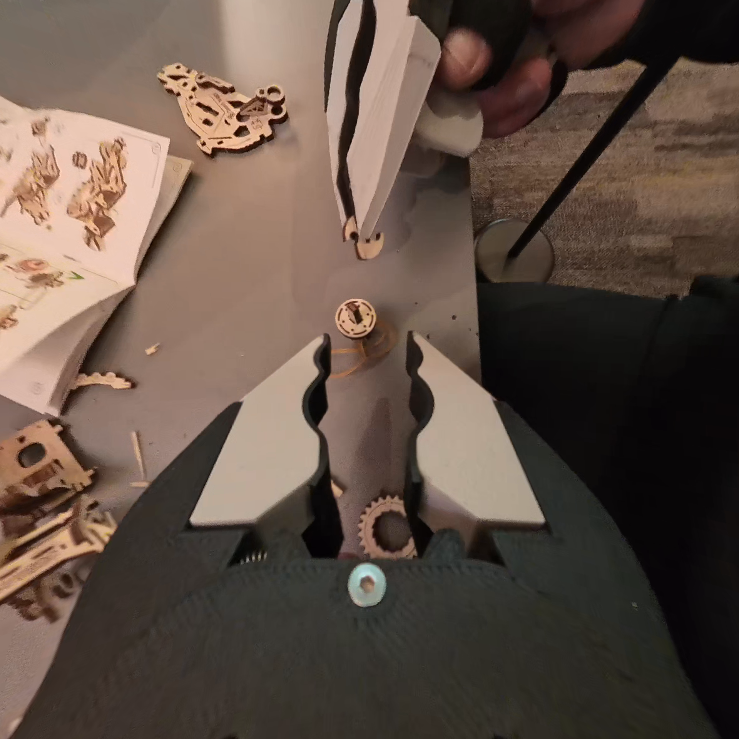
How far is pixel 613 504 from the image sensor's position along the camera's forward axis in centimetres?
17.2

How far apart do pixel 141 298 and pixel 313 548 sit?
179 millimetres

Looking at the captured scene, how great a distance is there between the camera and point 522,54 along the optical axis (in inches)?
5.66

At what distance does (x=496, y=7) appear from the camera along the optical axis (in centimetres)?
10.5

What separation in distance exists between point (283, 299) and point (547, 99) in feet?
0.617

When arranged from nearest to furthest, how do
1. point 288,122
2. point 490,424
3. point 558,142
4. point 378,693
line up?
point 378,693 < point 490,424 < point 288,122 < point 558,142

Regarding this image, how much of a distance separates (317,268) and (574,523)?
174 mm

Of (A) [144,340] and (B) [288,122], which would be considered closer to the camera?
(A) [144,340]

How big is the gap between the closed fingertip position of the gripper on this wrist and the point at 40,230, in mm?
223

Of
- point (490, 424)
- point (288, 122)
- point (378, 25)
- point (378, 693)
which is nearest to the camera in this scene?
point (378, 693)

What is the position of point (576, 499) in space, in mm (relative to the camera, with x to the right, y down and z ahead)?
(44, 28, 66)

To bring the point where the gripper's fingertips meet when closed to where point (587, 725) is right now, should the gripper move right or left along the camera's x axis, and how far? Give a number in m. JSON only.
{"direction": "right", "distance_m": 0.026}

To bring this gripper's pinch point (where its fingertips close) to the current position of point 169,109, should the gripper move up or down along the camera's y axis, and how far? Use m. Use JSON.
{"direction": "up", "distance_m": 0.164}

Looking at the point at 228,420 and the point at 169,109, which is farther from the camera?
the point at 169,109

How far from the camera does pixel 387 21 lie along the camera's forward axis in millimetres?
105

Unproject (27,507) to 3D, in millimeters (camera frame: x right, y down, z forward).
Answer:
(-162, 65, 147)

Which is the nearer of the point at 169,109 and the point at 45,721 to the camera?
the point at 45,721

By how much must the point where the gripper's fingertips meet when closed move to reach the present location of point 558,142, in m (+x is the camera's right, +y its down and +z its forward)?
(0.589, -0.689, 0.813)

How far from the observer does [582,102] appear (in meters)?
0.990

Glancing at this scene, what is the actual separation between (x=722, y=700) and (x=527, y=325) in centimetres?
19.8

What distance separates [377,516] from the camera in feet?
0.524

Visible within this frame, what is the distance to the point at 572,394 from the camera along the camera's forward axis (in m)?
0.199

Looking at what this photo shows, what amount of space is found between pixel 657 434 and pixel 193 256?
0.291 m

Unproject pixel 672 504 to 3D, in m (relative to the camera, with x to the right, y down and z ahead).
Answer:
(0.149, 0.066, 0.152)

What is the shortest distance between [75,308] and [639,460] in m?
0.321

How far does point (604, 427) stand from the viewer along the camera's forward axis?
186mm

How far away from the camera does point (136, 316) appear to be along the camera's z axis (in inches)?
7.44
